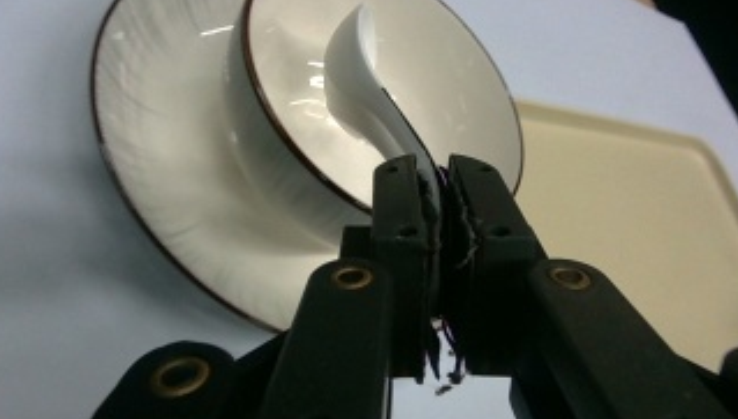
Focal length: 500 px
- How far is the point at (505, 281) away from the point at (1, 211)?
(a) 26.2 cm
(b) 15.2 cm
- (b) 15.2 cm
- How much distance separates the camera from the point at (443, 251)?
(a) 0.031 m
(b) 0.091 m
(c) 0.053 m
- (b) 0.091 m
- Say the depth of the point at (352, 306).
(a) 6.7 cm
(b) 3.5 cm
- (a) 6.7 cm
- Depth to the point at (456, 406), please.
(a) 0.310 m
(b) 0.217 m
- (b) 0.217 m
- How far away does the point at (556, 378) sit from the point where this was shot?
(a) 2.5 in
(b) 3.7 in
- (a) 2.5 in
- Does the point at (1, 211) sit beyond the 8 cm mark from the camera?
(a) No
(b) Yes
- (b) Yes
